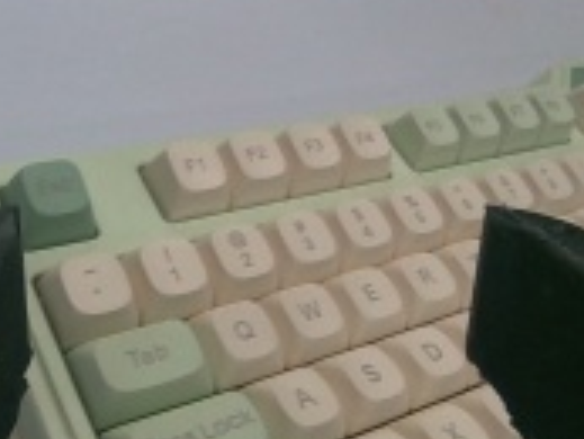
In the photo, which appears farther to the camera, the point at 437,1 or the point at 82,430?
the point at 437,1

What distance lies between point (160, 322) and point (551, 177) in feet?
0.454

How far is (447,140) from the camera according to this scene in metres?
0.230

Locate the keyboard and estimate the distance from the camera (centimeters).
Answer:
(339, 363), 16.3 centimeters

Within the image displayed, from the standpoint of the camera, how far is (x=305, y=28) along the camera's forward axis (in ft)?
1.091

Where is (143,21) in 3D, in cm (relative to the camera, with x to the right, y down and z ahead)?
(-6.1, -8.0, 29.5)

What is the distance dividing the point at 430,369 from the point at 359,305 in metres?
0.021

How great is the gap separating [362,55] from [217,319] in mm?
204

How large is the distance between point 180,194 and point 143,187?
1.3cm

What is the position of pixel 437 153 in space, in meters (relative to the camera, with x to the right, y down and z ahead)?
(0.042, -0.019, 0.229)

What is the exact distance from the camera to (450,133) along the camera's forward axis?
0.233m

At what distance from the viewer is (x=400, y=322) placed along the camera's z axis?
18.2 centimetres

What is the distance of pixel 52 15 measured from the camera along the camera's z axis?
0.913 ft

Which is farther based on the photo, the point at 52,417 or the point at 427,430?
the point at 427,430

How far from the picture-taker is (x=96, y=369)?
0.453 feet

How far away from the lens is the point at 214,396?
5.90 inches

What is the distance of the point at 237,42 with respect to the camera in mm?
307

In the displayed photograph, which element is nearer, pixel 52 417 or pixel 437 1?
pixel 52 417
